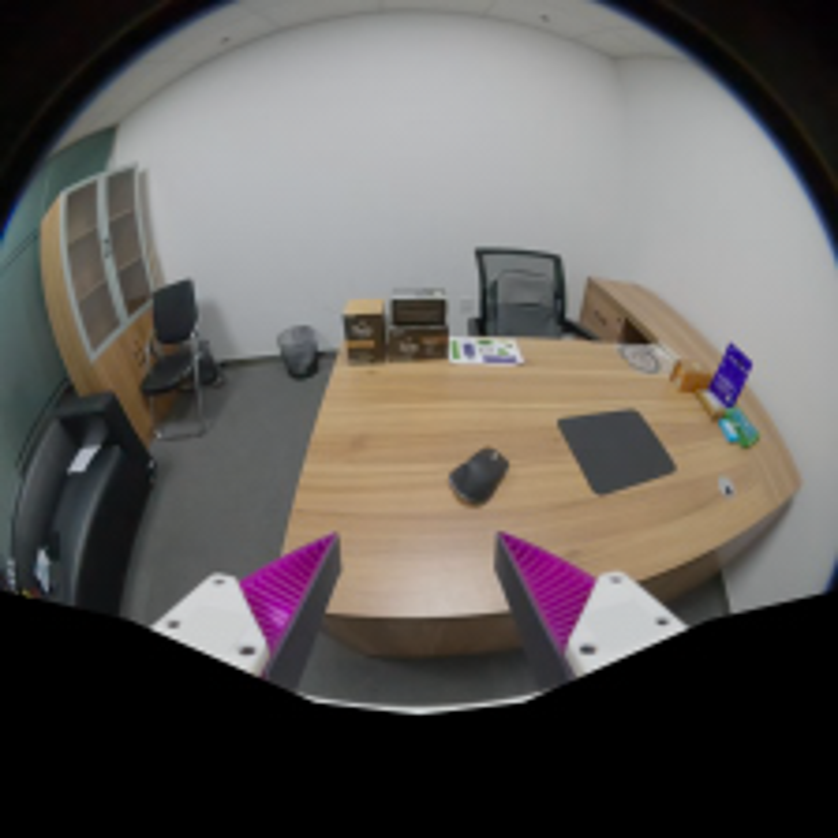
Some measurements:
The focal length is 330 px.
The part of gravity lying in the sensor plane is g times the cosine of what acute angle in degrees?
43°
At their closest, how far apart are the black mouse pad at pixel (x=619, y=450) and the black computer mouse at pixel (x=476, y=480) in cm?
15.4 cm
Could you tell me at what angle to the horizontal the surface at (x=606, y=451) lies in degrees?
0°
